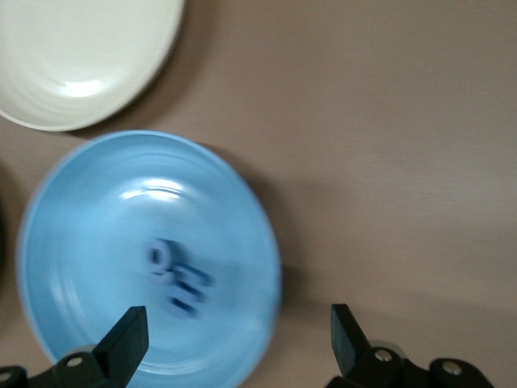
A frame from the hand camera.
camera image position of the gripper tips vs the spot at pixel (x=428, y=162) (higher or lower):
lower
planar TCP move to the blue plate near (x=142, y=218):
8.1 cm left / 3.2 cm up
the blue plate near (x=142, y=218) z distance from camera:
24.5 cm
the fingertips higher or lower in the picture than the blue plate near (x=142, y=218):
lower
